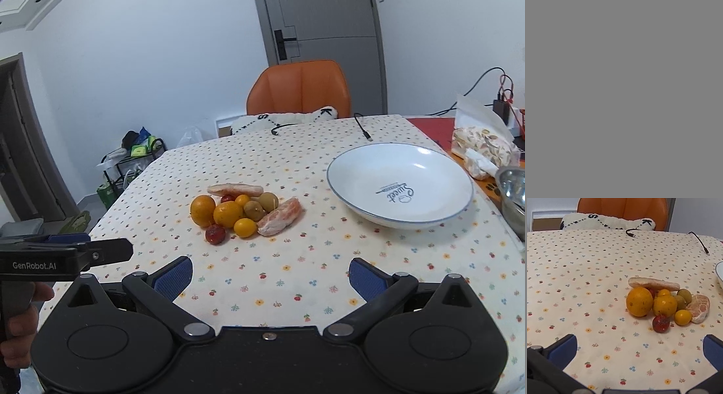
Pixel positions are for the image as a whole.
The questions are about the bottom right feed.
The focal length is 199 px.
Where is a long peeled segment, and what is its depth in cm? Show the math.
Pixel: (653, 283)
Opposite edges: (628, 280), (680, 288)
Apparent size = √((680 - 628)² + (288 - 280)²) = 53 px
Real size ≈ 9.1 cm
Depth = focal length × real size / apparent size = 199 × 9.1 / 53 = 34.2 cm
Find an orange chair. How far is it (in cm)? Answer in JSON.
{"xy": [623, 200], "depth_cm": 101.2}
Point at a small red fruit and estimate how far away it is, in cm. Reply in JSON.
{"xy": [660, 323], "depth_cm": 27.9}
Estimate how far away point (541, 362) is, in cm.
7.8
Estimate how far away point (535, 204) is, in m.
1.47
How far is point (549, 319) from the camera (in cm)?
26.6
